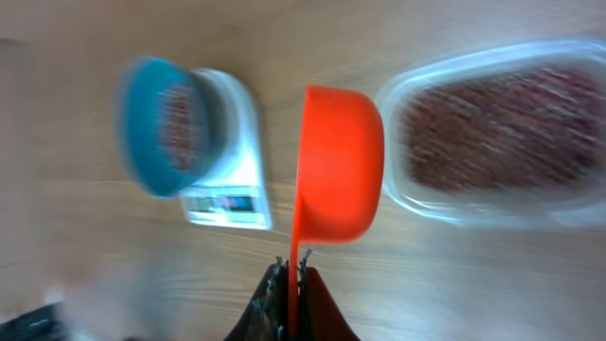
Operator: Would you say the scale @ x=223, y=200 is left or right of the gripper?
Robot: My answer: left.
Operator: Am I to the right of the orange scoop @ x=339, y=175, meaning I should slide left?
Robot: no
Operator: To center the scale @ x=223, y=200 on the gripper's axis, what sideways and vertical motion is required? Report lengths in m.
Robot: It's 0.111 m to the left and 0.150 m down in the gripper's frame.
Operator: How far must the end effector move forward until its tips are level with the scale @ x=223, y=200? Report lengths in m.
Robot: 0.306 m more.
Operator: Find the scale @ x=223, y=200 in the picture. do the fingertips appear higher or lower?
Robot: In the picture, the fingertips appear lower than the scale @ x=223, y=200.
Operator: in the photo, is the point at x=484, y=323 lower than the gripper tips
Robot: Yes.
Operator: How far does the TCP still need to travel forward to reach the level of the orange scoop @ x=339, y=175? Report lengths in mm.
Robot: Looks like 16 mm.
